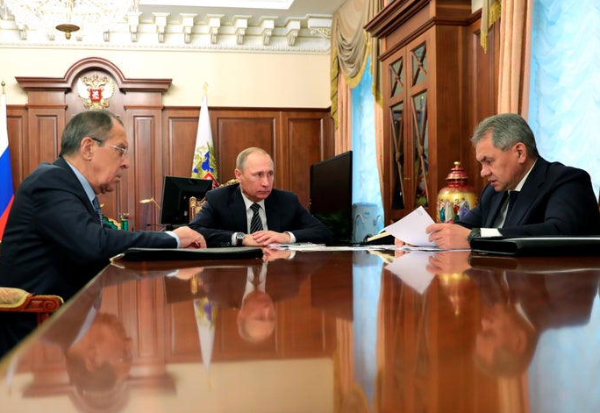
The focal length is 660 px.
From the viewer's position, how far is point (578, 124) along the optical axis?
372 centimetres

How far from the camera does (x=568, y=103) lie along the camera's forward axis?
3803 mm

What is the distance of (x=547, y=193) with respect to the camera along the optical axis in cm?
263

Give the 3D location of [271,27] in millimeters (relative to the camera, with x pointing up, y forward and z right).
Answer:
(2264, 8329, -361)

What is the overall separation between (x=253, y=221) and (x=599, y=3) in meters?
2.26

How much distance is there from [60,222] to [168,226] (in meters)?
4.53

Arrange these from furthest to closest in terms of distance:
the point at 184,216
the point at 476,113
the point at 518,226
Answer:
the point at 184,216, the point at 476,113, the point at 518,226

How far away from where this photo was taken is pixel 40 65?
823cm

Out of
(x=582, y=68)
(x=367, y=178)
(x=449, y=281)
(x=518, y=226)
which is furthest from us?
(x=367, y=178)

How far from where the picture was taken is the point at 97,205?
8.79 ft

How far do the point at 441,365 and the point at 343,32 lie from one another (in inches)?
302

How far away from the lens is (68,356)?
45cm

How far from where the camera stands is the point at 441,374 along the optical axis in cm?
39

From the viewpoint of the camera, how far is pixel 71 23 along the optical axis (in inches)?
227

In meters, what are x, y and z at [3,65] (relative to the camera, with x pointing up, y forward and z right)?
(1.75, 8.16, -3.67)

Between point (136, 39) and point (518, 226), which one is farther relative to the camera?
point (136, 39)

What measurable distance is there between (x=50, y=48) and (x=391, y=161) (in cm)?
502

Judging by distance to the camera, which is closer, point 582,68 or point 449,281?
point 449,281

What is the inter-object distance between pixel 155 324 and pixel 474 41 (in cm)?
447

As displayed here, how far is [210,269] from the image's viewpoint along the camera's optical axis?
1.45 metres

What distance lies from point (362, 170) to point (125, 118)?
311 cm

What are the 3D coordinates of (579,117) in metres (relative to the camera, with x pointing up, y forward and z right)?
(0.50, 3.72, 1.58)
